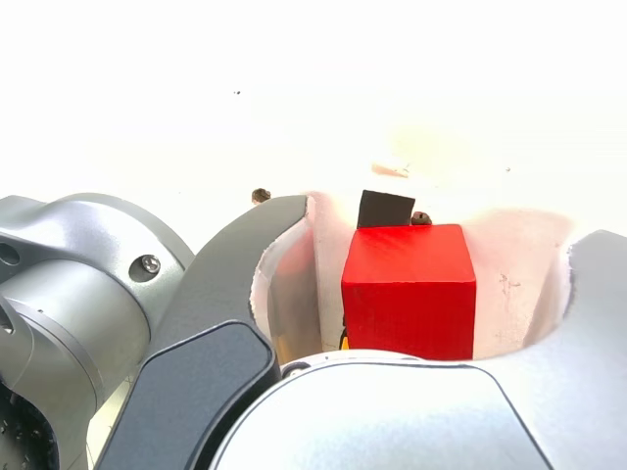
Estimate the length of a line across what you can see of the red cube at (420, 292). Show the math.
Real span: about 3.9 cm
Edges: (342, 292), (475, 292)
Span in the image = 475 - 342 = 133 px
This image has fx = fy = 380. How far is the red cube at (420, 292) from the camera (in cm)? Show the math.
Depth = focal length * real span / span in the image = 380 * 3.9 / 133 = 11.1 cm
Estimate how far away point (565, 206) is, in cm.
13.3
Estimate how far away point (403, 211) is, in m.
0.146
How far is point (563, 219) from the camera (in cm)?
13.5
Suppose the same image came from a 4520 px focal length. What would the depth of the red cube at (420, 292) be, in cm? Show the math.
Depth = focal length * real span / span in the image = 4520 * 3.9 / 133 = 132.5 cm
